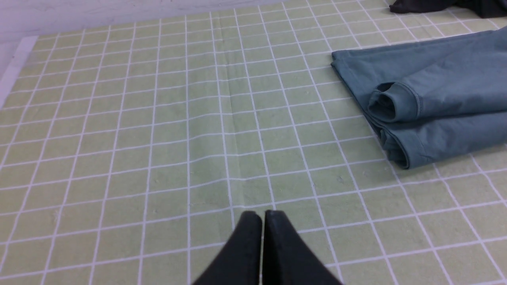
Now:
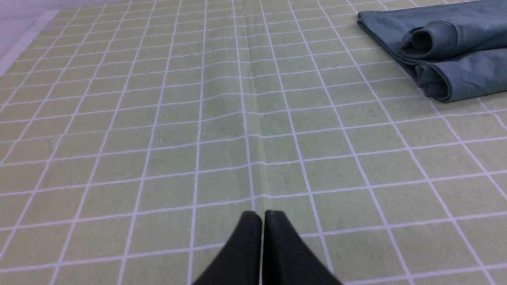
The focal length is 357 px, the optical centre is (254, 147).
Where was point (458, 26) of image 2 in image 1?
[418, 97]
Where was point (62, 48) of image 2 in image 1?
[47, 91]
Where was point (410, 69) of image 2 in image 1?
[376, 129]
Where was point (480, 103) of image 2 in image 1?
[435, 169]
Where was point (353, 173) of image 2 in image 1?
[324, 249]
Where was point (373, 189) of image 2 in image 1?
[340, 266]
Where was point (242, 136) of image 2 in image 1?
[227, 207]
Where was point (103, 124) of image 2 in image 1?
[99, 192]
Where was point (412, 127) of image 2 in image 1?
[375, 196]
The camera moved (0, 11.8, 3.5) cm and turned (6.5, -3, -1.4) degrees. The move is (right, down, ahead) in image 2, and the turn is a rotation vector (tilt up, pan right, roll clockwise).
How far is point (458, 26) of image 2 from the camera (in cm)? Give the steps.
Match in image 1: (418, 97)
Lens distortion: small
With the camera's turn undone = (418, 97) rotated by (-6.5, 3, 1.4) degrees = (440, 141)
Disparity in y = 141 − 26 = 115 px
Pixels from centre = 141 − 147 = -6 px
Depth = (focal length × move down − pixels from centre × move ahead) ÷ disparity = (357 × 11.8 − (-6) × 3.5) ÷ 115 = (4212.6 − (-21)) ÷ 115 = 4233.6 ÷ 115 = 36.8 cm
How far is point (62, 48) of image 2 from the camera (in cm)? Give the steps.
Match in image 1: (47, 91)
Lens distortion: small
With the camera's turn undone = (47, 91) rotated by (-6.5, 3, 1.4) degrees = (74, 128)
Disparity in y = 128 − 48 = 80 px
Pixels from centre = 128 − 147 = -19 px
Depth = (focal length × move down − pixels from centre × move ahead) ÷ disparity = (357 × 11.8 − (-19) × 3.5) ÷ 80 = (4212.6 − (-66.5)) ÷ 80 = 4279.1 ÷ 80 = 53.5 cm
